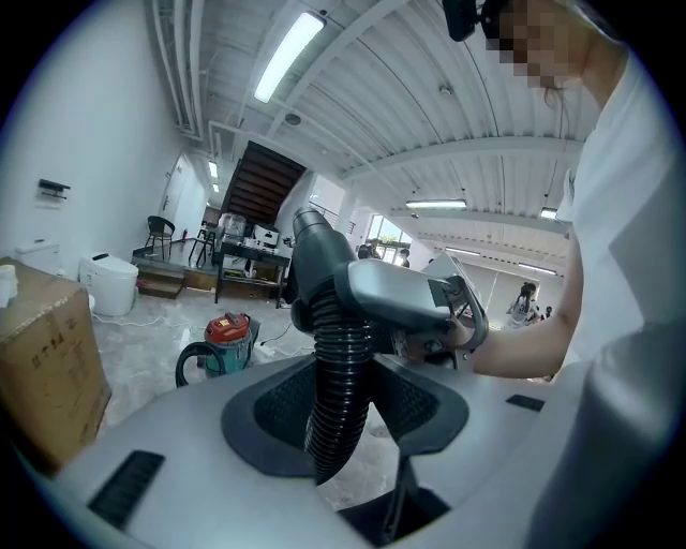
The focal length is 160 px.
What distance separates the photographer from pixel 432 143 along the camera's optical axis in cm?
161.0

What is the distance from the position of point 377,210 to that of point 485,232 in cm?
290.0

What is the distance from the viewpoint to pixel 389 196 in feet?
11.887

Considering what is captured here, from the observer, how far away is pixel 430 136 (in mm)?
1516

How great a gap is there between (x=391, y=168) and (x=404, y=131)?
0.704 metres

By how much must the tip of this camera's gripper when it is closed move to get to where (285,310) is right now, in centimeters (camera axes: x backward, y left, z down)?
(-245.5, 92.5, 49.3)

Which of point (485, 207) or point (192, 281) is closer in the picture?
point (192, 281)

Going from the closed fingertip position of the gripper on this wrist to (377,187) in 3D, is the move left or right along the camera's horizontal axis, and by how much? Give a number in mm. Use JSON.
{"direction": "right", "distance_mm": 816}

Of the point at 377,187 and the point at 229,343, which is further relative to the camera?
the point at 377,187

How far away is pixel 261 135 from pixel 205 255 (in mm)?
2492

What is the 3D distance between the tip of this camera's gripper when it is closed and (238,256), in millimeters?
2360

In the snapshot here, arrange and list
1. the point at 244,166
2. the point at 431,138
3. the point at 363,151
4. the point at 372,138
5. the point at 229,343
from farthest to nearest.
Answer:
the point at 244,166 > the point at 363,151 > the point at 372,138 > the point at 431,138 > the point at 229,343

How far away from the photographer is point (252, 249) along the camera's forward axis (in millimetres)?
2069

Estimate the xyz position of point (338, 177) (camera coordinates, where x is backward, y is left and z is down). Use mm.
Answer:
(-3050, 67, -2073)

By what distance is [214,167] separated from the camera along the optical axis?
309.3 cm

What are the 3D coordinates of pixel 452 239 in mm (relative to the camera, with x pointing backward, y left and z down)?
(-4550, -3582, -1213)

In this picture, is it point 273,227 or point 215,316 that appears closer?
point 215,316

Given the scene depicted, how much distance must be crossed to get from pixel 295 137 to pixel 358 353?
3339 mm

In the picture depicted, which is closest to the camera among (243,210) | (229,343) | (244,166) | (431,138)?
(229,343)

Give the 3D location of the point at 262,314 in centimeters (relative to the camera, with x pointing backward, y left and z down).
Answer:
(-213.8, 112.4, 53.2)

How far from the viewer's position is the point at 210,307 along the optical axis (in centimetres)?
176.9

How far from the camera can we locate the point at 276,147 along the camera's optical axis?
224.8 centimetres

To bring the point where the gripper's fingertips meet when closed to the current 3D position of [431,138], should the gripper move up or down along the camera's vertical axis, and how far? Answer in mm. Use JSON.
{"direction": "up", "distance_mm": 1838}

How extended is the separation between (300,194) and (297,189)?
288 millimetres

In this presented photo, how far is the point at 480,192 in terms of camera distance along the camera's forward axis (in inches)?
82.30

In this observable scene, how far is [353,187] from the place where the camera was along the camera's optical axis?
10.903 feet

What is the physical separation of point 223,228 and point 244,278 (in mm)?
1407
